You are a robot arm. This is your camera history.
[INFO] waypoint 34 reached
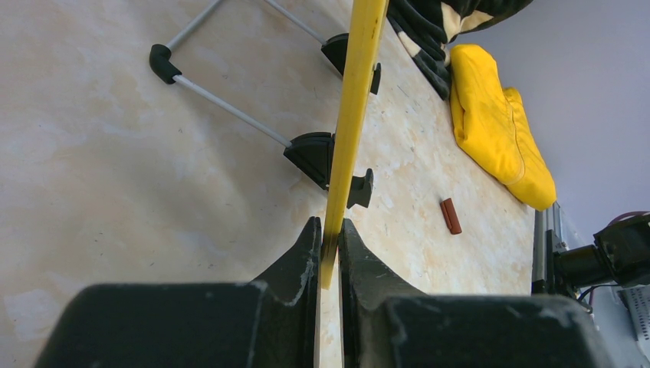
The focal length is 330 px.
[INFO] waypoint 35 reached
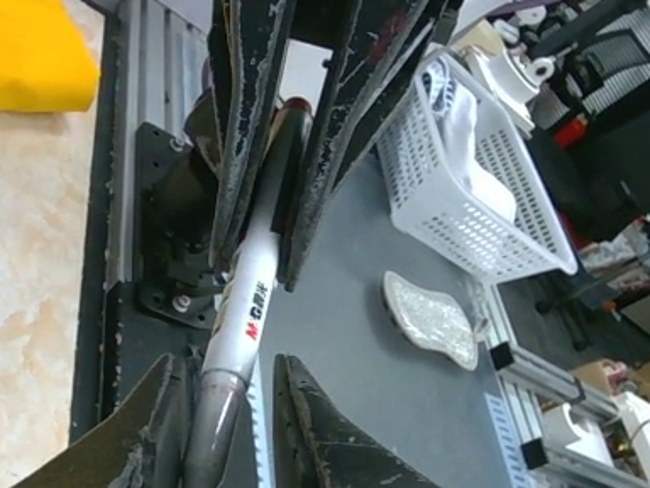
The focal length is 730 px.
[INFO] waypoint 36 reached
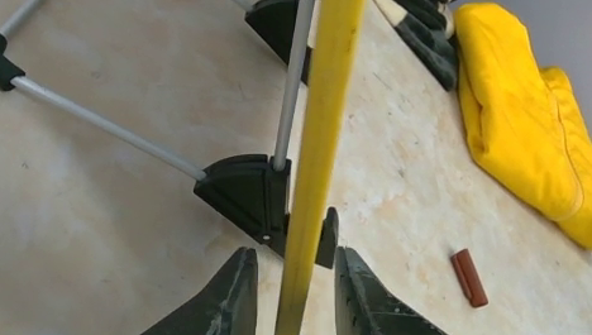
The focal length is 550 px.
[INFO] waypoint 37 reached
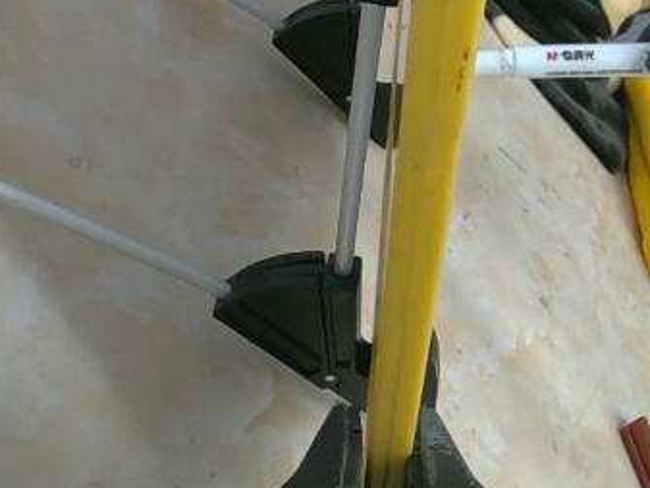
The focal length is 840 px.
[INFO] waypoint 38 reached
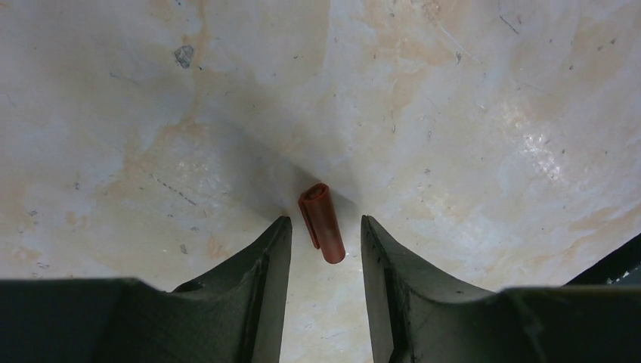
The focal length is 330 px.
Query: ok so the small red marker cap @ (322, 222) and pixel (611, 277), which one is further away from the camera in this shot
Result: pixel (611, 277)
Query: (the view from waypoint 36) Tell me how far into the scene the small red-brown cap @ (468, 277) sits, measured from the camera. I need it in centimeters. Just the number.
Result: 38.0
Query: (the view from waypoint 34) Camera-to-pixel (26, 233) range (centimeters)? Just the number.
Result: 12.8
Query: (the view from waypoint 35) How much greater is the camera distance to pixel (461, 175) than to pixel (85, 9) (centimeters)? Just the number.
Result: 25.0
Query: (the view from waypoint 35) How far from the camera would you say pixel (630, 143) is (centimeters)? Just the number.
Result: 411.2
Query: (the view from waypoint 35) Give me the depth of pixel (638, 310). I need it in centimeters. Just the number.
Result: 479.3
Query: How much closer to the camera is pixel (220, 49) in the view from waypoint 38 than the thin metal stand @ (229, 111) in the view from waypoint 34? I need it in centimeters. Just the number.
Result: 11.2
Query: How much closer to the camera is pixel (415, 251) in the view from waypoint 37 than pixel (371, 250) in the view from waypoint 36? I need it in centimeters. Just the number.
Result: 23.2
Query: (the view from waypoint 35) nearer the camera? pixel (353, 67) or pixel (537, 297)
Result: pixel (353, 67)
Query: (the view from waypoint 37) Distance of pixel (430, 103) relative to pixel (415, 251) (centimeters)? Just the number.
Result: 1.9
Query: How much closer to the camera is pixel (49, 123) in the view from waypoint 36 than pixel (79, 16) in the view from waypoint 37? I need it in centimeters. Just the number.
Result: 7.3
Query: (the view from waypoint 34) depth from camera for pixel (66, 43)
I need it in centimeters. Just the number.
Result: 16.8
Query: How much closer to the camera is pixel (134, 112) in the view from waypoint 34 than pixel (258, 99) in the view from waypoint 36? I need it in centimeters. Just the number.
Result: 14.9
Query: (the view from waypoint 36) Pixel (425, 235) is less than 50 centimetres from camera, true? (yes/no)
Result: yes
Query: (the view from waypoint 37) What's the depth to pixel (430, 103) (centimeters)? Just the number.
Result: 8.0
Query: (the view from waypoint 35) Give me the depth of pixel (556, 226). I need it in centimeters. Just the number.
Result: 100.9
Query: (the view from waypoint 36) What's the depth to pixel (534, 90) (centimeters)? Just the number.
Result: 64.2
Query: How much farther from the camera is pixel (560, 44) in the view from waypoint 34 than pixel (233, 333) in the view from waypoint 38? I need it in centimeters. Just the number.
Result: 62.0
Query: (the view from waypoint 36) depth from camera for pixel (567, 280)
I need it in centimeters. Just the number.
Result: 53.4
